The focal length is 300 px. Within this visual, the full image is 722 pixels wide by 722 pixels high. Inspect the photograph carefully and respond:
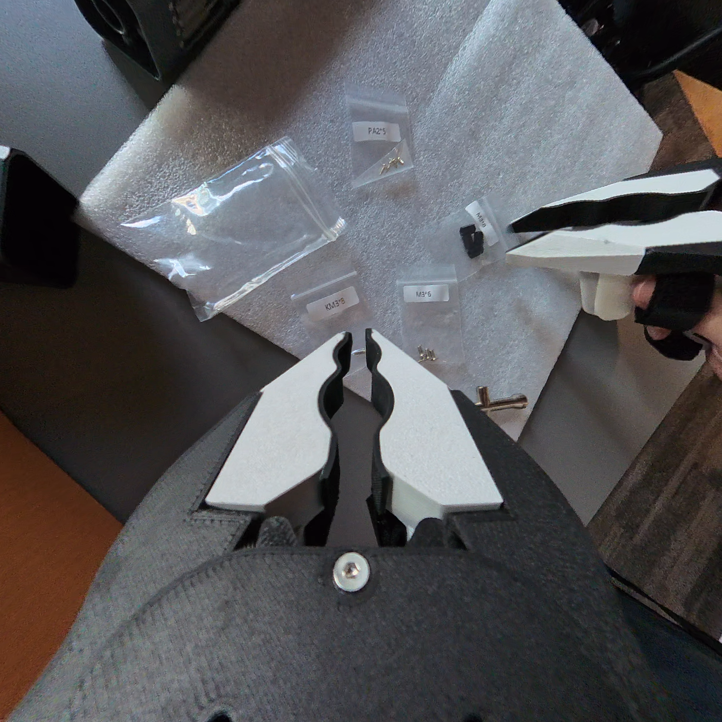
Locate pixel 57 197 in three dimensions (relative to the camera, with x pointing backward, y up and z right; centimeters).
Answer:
(-12.8, 6.9, -12.8)

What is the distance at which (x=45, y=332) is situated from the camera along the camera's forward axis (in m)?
0.14

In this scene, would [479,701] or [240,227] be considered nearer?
[479,701]

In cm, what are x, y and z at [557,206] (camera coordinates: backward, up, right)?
(-18.8, 9.6, 12.2)

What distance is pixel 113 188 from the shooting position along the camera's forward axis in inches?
5.70

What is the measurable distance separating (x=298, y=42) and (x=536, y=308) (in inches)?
8.54

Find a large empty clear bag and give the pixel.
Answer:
[234,230]

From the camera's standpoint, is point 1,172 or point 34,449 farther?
point 34,449

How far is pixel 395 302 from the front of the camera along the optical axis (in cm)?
18.5

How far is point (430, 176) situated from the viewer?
7.52 inches

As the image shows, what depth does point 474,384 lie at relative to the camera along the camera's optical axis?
0.659 ft

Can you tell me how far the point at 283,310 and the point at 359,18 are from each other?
0.18 meters

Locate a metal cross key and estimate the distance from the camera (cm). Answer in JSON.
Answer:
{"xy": [498, 404], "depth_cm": 20.1}

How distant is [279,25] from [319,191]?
0.09m

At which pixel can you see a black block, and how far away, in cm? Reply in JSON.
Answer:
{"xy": [31, 226], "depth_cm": 11.6}

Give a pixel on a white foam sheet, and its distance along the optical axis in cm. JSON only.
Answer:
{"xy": [508, 117], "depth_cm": 20.7}

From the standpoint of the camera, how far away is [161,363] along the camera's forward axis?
0.15 metres

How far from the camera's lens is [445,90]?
19.4 cm

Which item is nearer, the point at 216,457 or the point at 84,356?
the point at 216,457

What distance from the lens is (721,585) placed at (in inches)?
55.63

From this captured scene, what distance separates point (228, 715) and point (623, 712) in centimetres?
4.9

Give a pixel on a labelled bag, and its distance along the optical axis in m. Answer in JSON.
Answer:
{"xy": [332, 304], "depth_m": 0.174}
